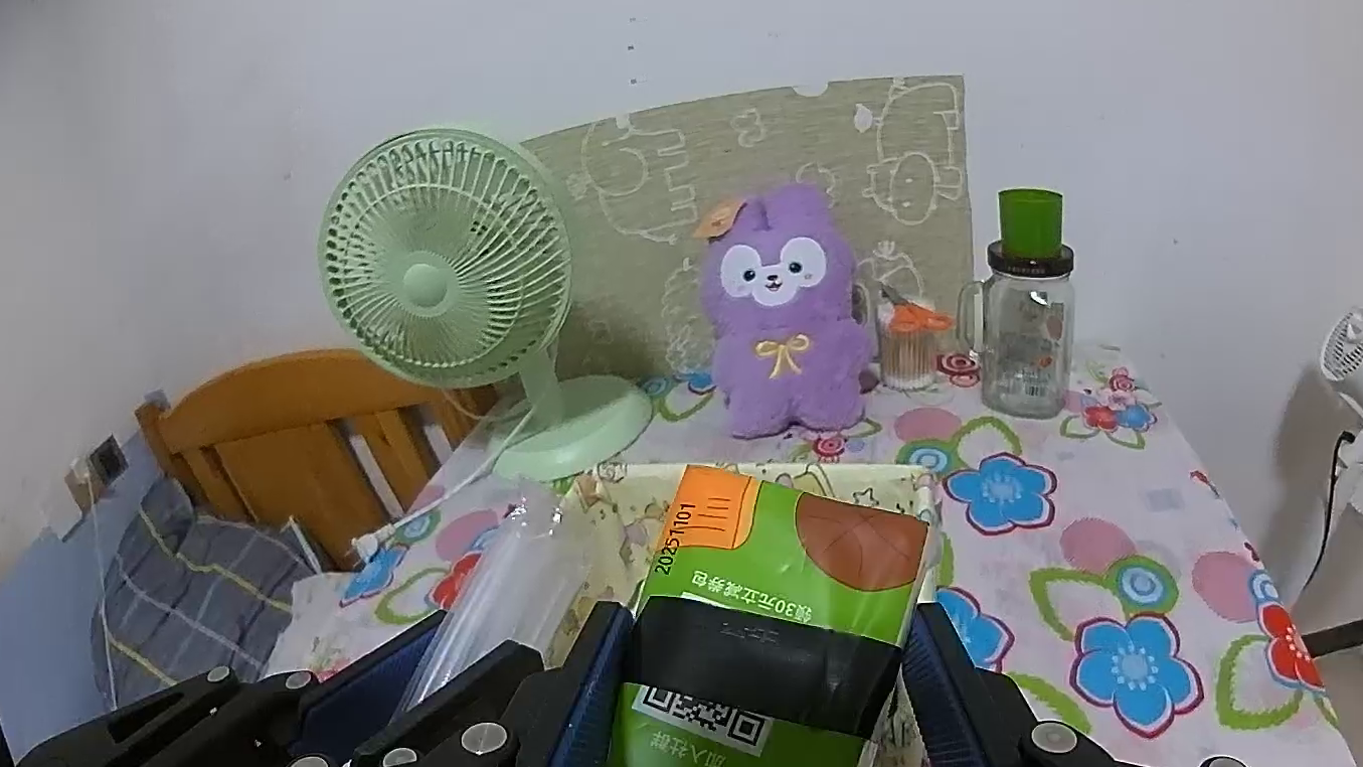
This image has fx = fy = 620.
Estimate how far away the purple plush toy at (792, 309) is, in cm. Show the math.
Real size ≈ 12.0 cm
Endpoints: (712, 321), (851, 301)
Size in pixels = √((851 - 712)² + (321 - 301)²) = 140 px
Distance = focal length × real size / size in pixels = 620 × 12.0 / 140 = 53.1 cm
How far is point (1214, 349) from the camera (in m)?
0.567
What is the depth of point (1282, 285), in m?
0.505
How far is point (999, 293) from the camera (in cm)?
45.6
